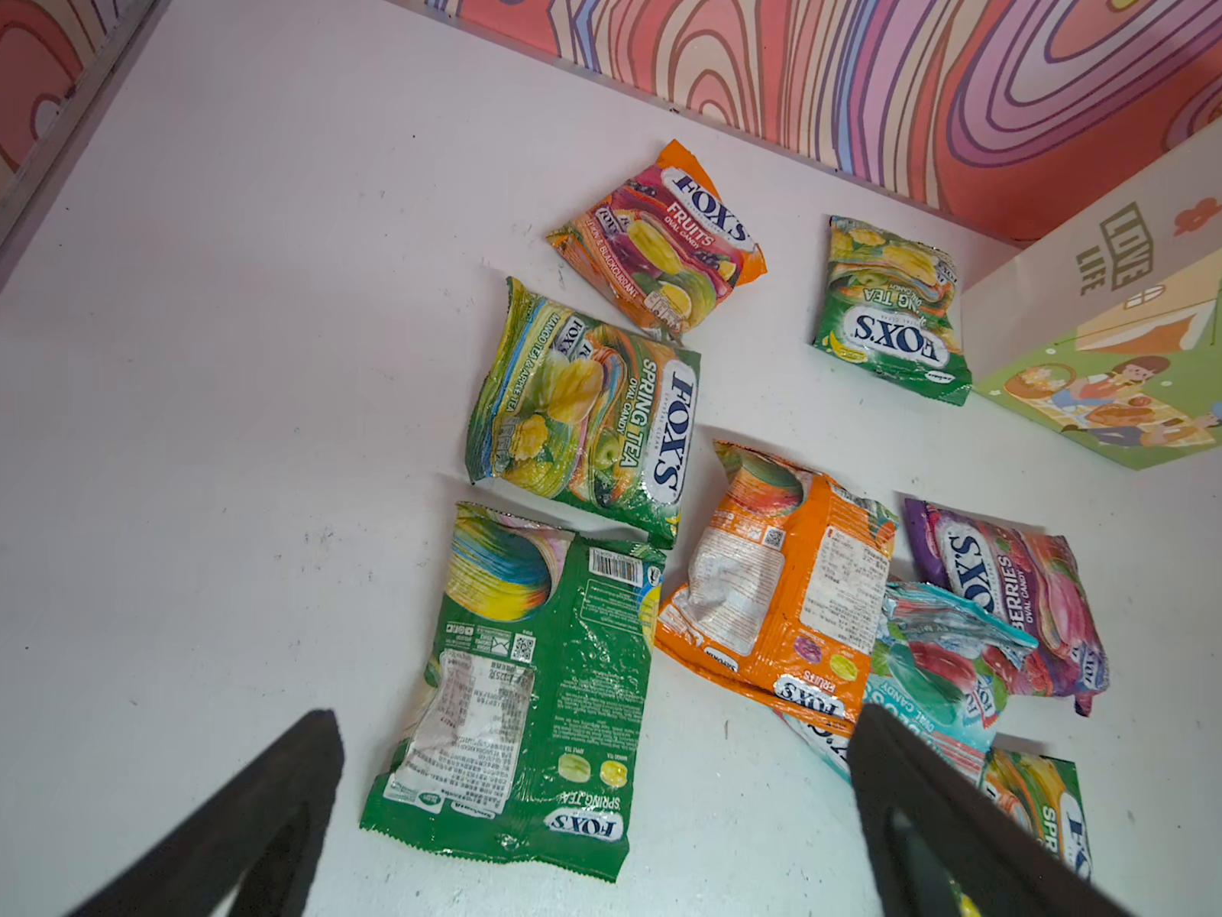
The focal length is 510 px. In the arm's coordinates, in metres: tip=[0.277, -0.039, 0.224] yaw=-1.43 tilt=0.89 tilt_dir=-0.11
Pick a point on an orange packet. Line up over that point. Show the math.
Orange packet: pixel (772, 619)
Where the gripper would land: (474, 700)
Offset right in the image: about 0.171 m
Offset up in the image: about 0.039 m
Image right, in the arm's axes = (cos(yaw), sin(yaw)) = (cos(-1.43), sin(-1.43)) = (0.140, -0.990)
Image up, in the arm's axes = (-sin(yaw), cos(yaw)) = (0.990, 0.140)
Move = offset right * image right + offset up * image up = 0.171 * (0.140, -0.990) + 0.039 * (0.990, 0.140) = (0.063, -0.164) m
New position = tip + move = (0.277, -0.039) + (0.063, -0.164) = (0.340, -0.203) m
Length of the move = sqrt(0.063^2 + (-0.164)^2) = 0.176 m
Lined up before moving (within 0.02 m)? 0.176 >= 0.02, so no
